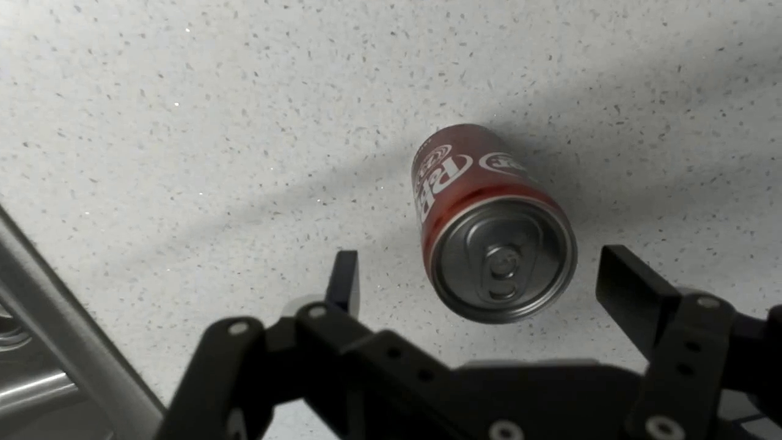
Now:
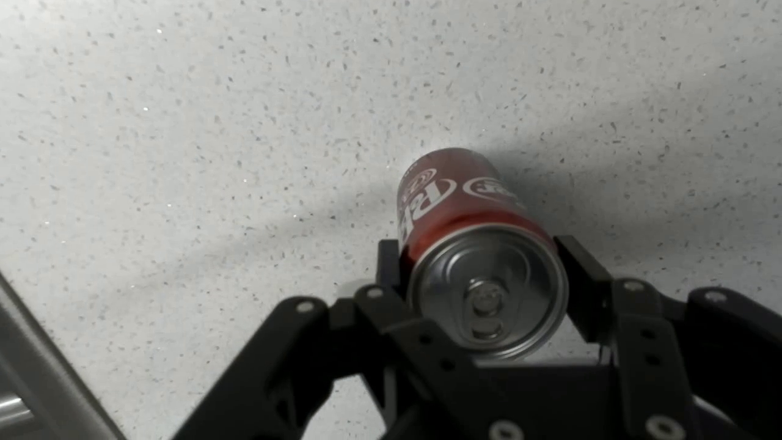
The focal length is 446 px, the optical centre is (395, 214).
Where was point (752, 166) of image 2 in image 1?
[747, 142]
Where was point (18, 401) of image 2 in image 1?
[63, 374]
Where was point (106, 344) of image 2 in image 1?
[146, 323]
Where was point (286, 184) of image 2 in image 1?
[310, 171]
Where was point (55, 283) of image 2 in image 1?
[96, 269]
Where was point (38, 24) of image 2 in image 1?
[73, 27]
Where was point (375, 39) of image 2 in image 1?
[392, 32]
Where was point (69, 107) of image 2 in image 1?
[104, 105]
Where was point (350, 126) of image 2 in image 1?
[370, 115]
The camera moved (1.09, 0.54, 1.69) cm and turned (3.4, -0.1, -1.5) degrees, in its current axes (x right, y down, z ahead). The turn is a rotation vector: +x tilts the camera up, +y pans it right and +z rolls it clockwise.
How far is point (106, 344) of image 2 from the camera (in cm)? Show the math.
In image 1: (146, 323)
Lens distortion: small
Corrected for the turn = (146, 323) rotated by (-3.4, 0.1, 1.5) degrees = (140, 345)
Parallax in x = 140 - 106 = 34 px
Pixels from centre = 140 - 395 = -255 px
Depth = (focal length * move right - pixels from centre * move ahead) / parallax = (446 * 1.09 - (-255) * 1.69) / 34 = (486.14 - (-430.95)) / 34 = 917.09 / 34 = 27.0 cm
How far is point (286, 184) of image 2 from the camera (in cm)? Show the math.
In image 1: (310, 171)
Lens distortion: small
Corrected for the turn = (310, 171) rotated by (-3.4, 0.1, 1.5) degrees = (312, 195)
Parallax in x = 312 - 286 = 26 px
Pixels from centre = 312 - 395 = -83 px
Depth = (focal length * move right - pixels from centre * move ahead) / parallax = (446 * 1.09 - (-83) * 1.69) / 26 = (486.14 - (-140.27)) / 26 = 626.41 / 26 = 24.1 cm
